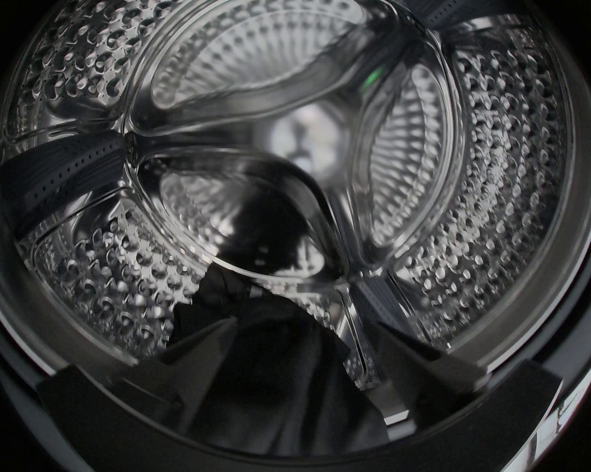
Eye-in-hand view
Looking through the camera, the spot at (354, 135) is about 15.5 cm away.
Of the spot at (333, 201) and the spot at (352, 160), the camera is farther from the spot at (333, 201).
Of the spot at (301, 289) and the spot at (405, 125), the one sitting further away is the spot at (301, 289).
